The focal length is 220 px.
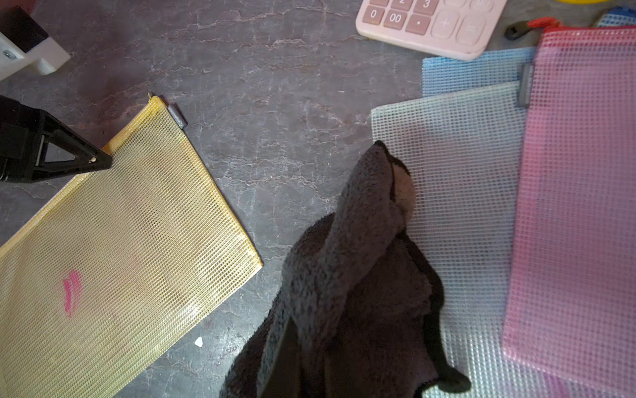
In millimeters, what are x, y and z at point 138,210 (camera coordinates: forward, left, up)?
(267, 210, -15)

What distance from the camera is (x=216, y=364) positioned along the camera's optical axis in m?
0.210

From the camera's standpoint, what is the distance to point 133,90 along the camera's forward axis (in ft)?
1.008

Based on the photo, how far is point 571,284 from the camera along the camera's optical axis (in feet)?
0.510

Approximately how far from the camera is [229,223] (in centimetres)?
23.4

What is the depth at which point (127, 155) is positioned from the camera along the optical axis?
0.944 feet

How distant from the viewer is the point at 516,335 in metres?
0.159

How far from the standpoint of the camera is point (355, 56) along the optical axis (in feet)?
0.761

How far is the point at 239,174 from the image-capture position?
0.241m

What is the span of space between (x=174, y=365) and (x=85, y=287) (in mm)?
151

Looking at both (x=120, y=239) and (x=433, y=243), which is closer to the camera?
(x=433, y=243)

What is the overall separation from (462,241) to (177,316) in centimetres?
27.7

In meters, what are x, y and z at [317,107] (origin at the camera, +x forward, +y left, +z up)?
(0.233, -0.003, 0.087)

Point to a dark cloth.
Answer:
[353,261]

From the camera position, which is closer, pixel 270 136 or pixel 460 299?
pixel 460 299

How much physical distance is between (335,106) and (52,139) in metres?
0.289

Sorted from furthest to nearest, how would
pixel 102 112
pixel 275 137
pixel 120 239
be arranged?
pixel 102 112 → pixel 120 239 → pixel 275 137

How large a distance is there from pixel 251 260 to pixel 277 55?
0.704ft
